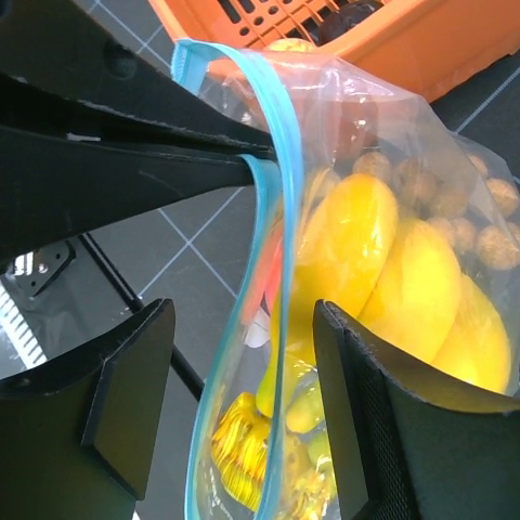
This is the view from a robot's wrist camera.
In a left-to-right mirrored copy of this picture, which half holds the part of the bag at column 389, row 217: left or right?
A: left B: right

A

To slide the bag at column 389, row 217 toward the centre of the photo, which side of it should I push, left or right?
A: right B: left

A

